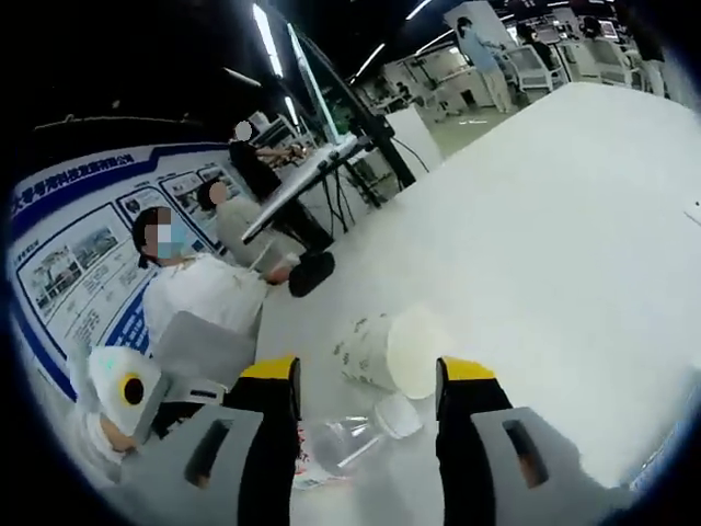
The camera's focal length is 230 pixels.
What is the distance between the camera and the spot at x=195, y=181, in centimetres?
~248.1 cm
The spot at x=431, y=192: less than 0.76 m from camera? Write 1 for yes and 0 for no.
1
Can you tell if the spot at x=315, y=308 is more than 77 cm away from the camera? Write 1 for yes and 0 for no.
0
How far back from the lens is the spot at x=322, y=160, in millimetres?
~339 mm
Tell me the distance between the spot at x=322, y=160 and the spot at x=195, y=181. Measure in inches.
~127.7 in
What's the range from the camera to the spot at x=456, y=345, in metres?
~0.170 m
